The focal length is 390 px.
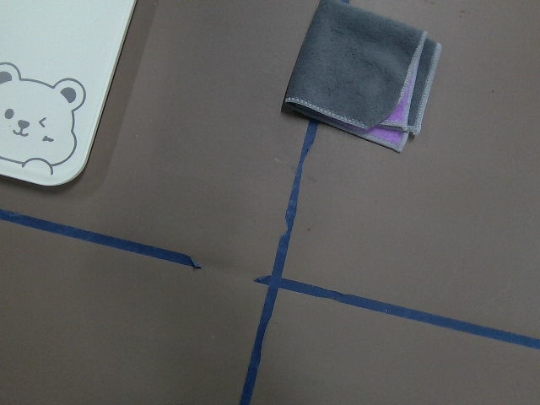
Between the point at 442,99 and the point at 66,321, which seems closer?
the point at 66,321

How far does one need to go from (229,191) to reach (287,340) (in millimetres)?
156

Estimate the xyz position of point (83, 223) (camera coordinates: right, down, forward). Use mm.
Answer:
(-183, 21, 381)

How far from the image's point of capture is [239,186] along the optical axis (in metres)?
0.390

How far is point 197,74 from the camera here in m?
0.400

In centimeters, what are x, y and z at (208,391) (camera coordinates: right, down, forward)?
(-5.9, 18.0, 36.9)

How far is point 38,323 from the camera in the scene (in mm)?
370

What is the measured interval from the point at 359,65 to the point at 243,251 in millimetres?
221

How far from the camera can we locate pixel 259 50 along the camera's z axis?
15.95 inches

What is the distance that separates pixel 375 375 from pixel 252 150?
9.84 inches

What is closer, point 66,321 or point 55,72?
point 66,321

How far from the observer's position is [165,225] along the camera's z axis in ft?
1.257

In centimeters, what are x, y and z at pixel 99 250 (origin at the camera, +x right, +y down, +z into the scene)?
(-16.7, 4.7, 37.8)

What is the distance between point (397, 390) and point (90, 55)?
0.451m

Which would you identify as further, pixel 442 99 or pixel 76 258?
pixel 442 99

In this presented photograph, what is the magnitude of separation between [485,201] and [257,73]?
267 mm

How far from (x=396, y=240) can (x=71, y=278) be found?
1.047 feet

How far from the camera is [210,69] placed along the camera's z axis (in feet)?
1.316

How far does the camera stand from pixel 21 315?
37.0 centimetres

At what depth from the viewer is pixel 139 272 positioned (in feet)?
1.239

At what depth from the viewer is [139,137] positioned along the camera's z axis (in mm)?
391
